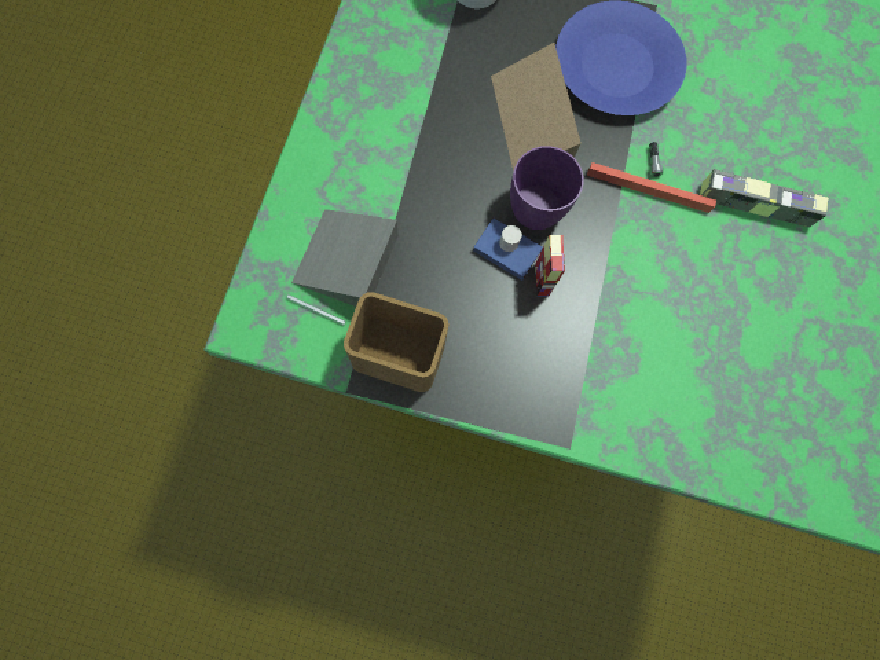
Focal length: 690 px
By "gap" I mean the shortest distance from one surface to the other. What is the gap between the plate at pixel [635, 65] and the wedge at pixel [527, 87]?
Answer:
0.7 cm
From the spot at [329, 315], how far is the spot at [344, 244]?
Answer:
8.1 cm
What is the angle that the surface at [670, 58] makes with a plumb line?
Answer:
64 deg
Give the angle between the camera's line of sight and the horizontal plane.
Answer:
75 deg
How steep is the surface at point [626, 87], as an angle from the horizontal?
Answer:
0 deg
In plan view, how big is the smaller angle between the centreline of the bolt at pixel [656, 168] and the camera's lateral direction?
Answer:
88 deg
